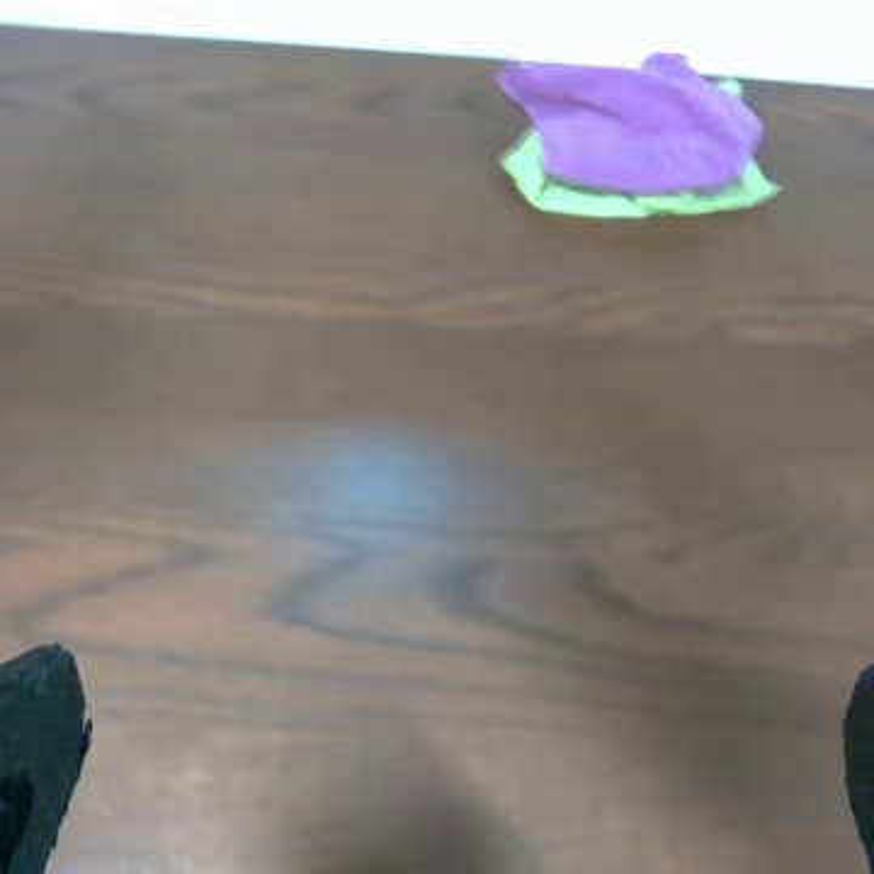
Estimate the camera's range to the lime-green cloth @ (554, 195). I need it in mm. 636 millimeters from the camera.
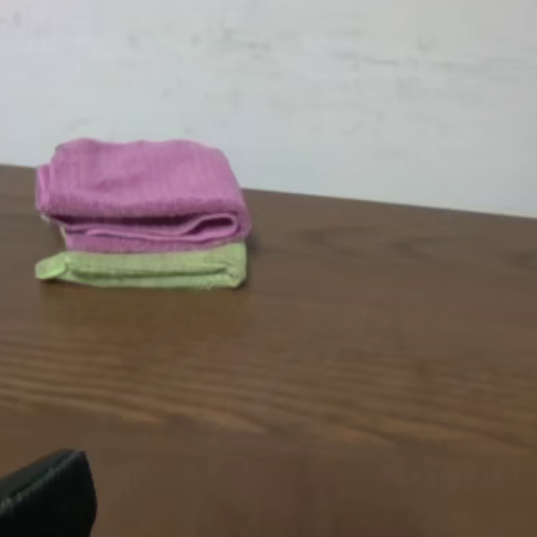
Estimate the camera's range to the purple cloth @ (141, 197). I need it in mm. 429 millimeters from the camera.
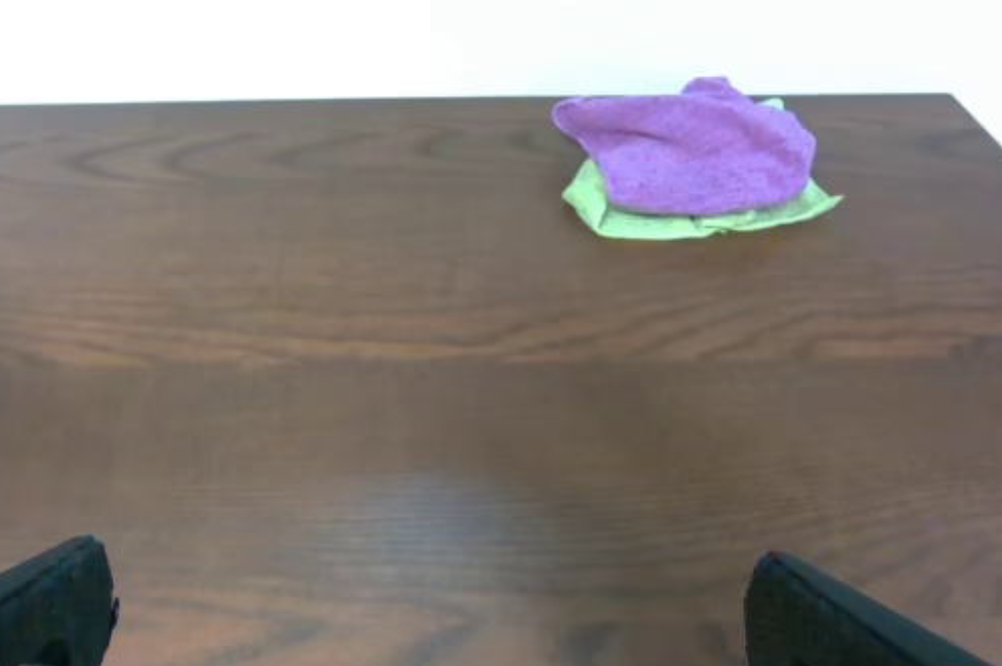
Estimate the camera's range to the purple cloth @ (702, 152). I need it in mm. 543 millimeters from the camera.
